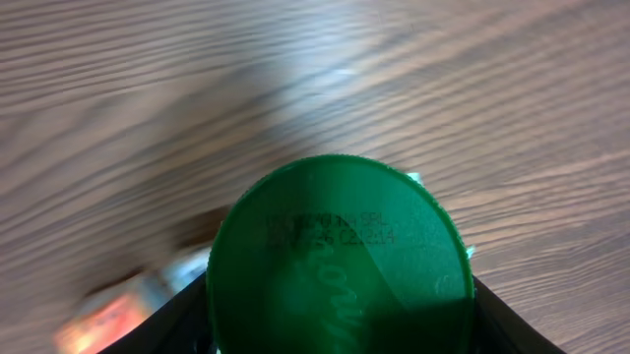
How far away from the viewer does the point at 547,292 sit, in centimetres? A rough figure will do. 27 centimetres
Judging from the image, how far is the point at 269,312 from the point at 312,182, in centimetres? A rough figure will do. 3 centimetres
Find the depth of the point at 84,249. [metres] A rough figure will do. 0.21 metres
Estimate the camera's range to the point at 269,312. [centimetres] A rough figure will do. 7 centimetres
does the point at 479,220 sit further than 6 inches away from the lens yep
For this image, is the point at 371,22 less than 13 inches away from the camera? yep
